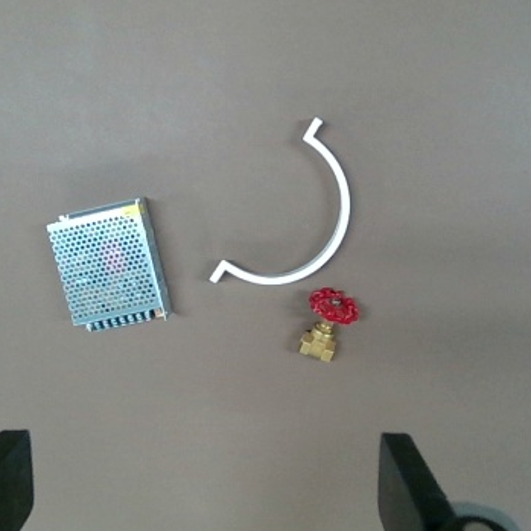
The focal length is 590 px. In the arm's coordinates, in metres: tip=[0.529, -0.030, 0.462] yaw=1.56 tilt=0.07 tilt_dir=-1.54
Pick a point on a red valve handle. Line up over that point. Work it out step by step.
Red valve handle: at (330, 303)
Where the gripper would land: (263, 260)
Gap right in the image ≈ 0.068 m
Gap up in the image ≈ -0.041 m
Image right, in the arm's axes = (cos(yaw), sin(yaw)) = (cos(1.56), sin(1.56)) = (0.011, 1.000)
Image up, in the arm's axes = (-sin(yaw), cos(yaw)) = (-1.000, 0.011)
Move = gap right * image right + gap up * image up = 0.068 * (0.011, 1.000) + (-0.041) * (-1.000, 0.011) = (0.042, 0.068) m
New position = tip + move = (0.529, -0.030) + (0.042, 0.068) = (0.571, 0.038) m
Distance to move = sqrt(0.042^2 + 0.068^2) = 0.080 m
Already lined up (within 0.02 m)? 0.080 >= 0.02, so no
